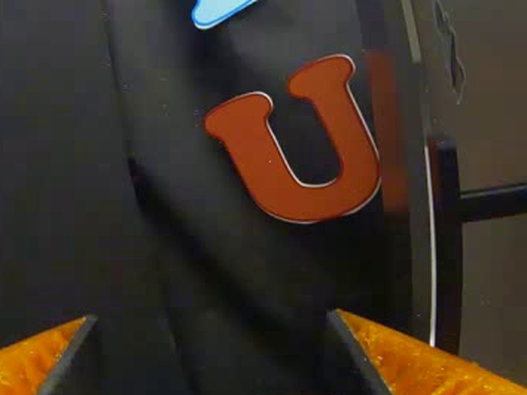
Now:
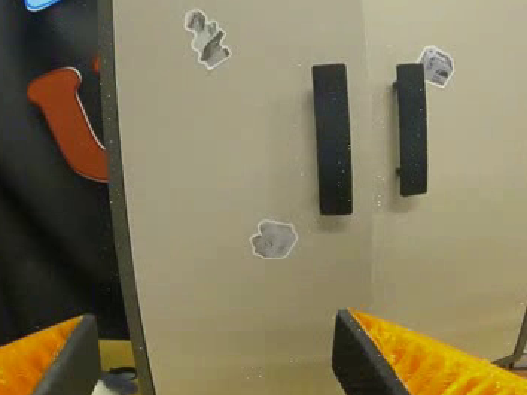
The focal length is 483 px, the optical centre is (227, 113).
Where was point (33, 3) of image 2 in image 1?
[202, 20]
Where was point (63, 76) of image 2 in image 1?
[247, 104]
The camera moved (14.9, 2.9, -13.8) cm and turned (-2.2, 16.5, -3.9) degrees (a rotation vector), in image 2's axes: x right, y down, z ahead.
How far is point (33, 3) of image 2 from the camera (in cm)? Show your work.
Same point in image 1: (202, 20)
Lens distortion: too large to triangulate
Depth ≈ 101.2 cm
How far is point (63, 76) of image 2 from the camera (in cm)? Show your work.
Same point in image 1: (247, 104)
Lens distortion: too large to triangulate
Depth ≈ 103.5 cm
